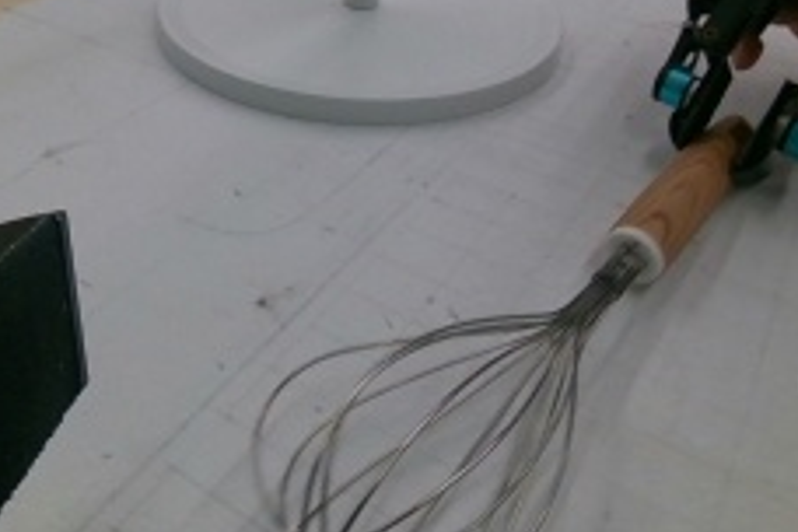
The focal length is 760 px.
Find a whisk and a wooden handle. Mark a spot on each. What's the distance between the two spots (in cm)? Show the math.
Whisk: at (411, 491), depth ≈ 18.8 cm
Wooden handle: at (670, 211), depth ≈ 25.5 cm
Difference in the image plane ≈ 11.4 cm
Depth difference = 25.5 - 18.8 = 6.7 cm
Straight-line distance = √(difference in the image plane² + depth difference²) = √(11.4² + 6.7²) = 13.2 cm
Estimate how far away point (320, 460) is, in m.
0.194
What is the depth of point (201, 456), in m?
0.192
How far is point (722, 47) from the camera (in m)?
0.294
